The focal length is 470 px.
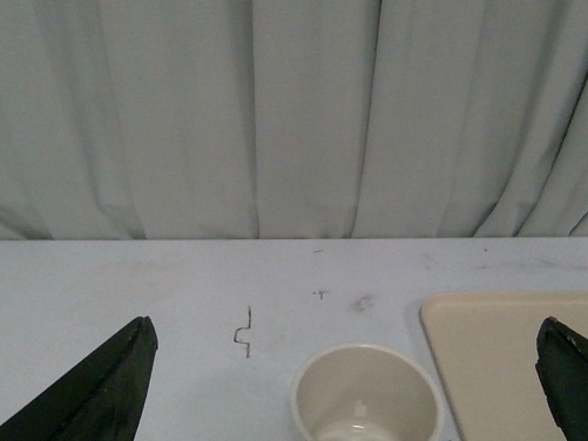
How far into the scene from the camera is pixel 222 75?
0.47 metres

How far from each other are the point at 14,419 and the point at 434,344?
0.42 metres

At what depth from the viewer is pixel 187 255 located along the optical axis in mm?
580

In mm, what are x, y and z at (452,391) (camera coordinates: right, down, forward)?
(135, 145, 396)

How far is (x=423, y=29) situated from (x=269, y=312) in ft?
1.03

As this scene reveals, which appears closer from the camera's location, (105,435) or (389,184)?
(105,435)

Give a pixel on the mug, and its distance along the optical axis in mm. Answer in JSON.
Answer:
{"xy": [365, 416], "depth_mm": 375}

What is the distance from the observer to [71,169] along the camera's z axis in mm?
523

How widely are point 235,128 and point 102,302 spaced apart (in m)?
0.23

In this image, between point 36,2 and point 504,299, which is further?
point 504,299

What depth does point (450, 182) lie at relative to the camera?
21.49 inches

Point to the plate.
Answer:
(531,381)

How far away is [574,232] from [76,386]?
0.67 metres

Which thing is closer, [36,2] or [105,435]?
[105,435]

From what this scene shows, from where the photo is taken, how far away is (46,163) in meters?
0.52

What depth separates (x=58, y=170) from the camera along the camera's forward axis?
1.719ft

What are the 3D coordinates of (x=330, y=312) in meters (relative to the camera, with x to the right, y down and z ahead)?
(0.038, 0.096, 0.489)

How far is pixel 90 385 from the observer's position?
0.08 m

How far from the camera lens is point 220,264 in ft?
1.85
